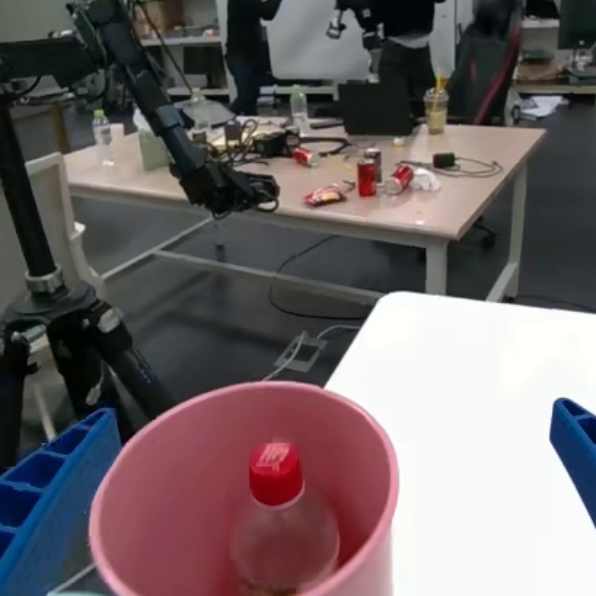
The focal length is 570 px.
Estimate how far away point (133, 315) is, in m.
2.682
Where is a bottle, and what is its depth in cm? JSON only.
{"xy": [283, 536], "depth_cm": 33.2}
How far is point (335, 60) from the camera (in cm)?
593.7
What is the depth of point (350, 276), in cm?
283.6
